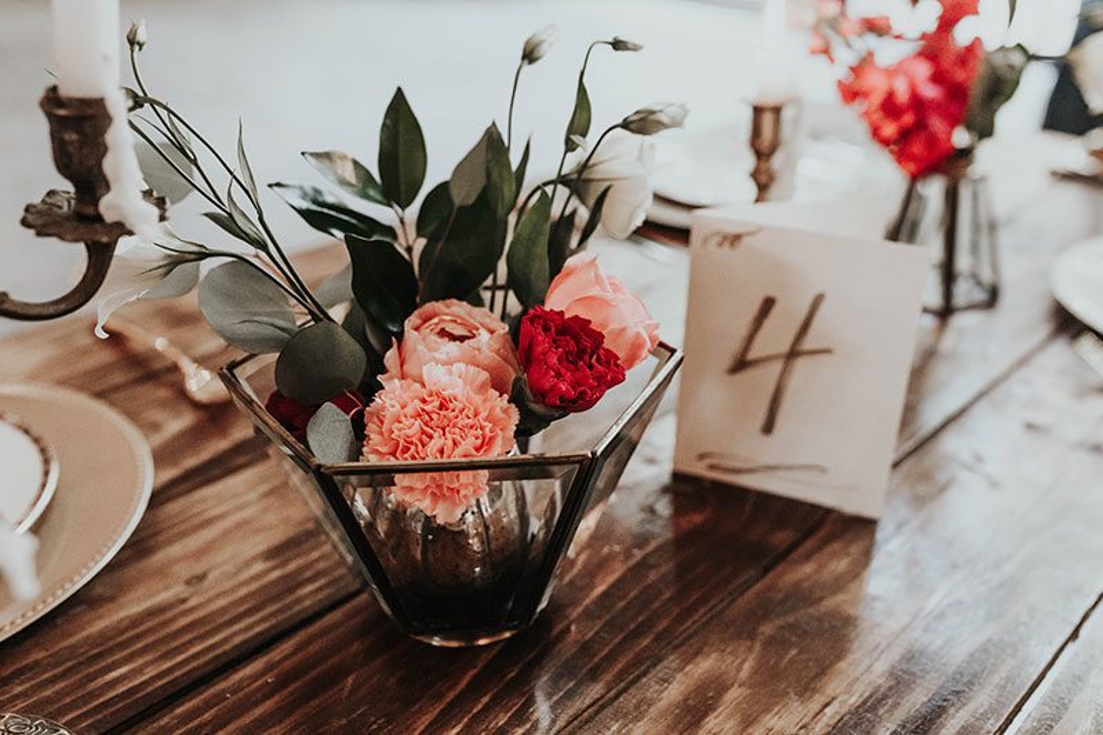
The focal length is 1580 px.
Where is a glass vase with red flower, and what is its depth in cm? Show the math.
Position in the image: (953, 233)
Edge pixels: (942, 163), (967, 308)
Apparent size = √((967 − 942)² + (308 − 163)²) = 147 px
Real size ≈ 10.5 cm
Distance = focal length × real size ÷ apparent size = 1580 × 10.5 ÷ 147 = 112.9 cm
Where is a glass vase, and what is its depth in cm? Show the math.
Position in the image: (488, 530)
Edge pixels: (323, 526), (612, 488)
Apparent size = √((612 − 323)² + (526 − 488)²) = 291 px
Real size ≈ 13.5 cm
Distance = focal length × real size ÷ apparent size = 1580 × 13.5 ÷ 291 = 73.3 cm
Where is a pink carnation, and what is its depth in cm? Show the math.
Position in the image: (440, 433)
Edge pixels: (406, 502), (472, 366)
Apparent size = √((472 − 406)² + (502 − 366)²) = 151 px
Real size ≈ 6.5 cm
Distance = focal length × real size ÷ apparent size = 1580 × 6.5 ÷ 151 = 68.0 cm
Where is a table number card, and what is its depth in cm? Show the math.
Position in the image: (798, 352)
Edge pixels: (796, 495), (801, 206)
Apparent size = √((801 − 796)² + (495 − 206)²) = 289 px
Real size ≈ 15.7 cm
Distance = focal length × real size ÷ apparent size = 1580 × 15.7 ÷ 289 = 85.8 cm
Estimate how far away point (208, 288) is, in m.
0.704
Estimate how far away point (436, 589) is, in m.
0.744
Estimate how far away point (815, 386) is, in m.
0.860
